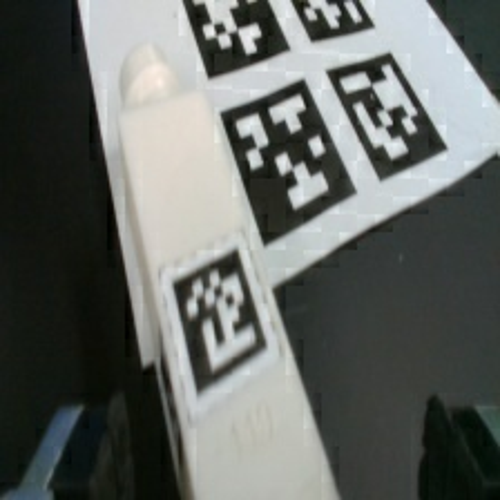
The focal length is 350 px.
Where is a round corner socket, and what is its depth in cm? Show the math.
Pixel: (146, 74)
Edges: (121, 80), (168, 67)
Apparent size = √((168 − 121)² + (80 − 67)²) = 49 px
Actual size ≈ 1.8 cm
Distance = focal length × actual size / apparent size = 350 × 1.8 / 49 = 12.9 cm
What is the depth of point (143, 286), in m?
0.12
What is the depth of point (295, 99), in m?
0.18
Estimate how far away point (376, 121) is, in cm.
18.3
